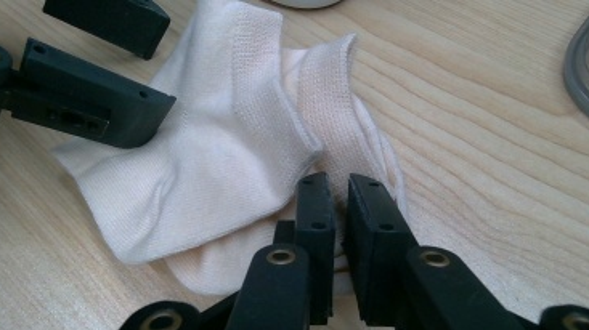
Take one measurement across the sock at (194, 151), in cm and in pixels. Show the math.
Physical size ≈ 7.6 cm
Edge pixels: (107, 241), (280, 64)
Size in the image = √((280 - 107)² + (241 - 64)²) = 248 px
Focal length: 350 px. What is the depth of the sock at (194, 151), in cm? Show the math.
Depth = focal length × physical size / size in the image = 350 × 7.6 / 248 = 10.7 cm
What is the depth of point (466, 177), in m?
0.126
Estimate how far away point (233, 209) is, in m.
0.094
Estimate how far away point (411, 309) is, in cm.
6.6
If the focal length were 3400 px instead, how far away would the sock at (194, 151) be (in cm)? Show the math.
Depth = focal length × physical size / size in the image = 3400 × 7.6 / 248 = 104.2 cm
